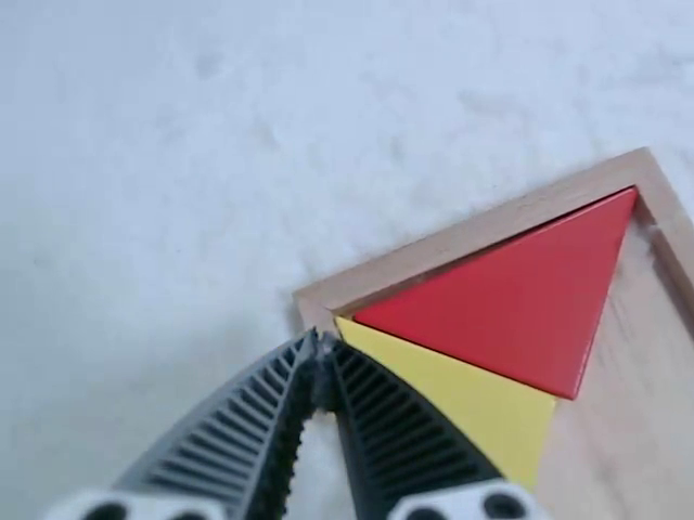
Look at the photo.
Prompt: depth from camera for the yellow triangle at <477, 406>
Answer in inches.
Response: Roughly 5 inches from the viewpoint.

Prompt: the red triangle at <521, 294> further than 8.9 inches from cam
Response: no

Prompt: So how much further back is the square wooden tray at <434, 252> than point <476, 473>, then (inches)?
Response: 2 inches farther.

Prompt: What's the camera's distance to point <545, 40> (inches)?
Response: Depth: 6 inches.

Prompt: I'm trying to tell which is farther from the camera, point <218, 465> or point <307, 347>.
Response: My answer is point <307, 347>.

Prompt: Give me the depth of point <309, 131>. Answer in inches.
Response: Somewhere near 6 inches.

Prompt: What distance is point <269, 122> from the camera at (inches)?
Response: Its depth is about 6 inches.

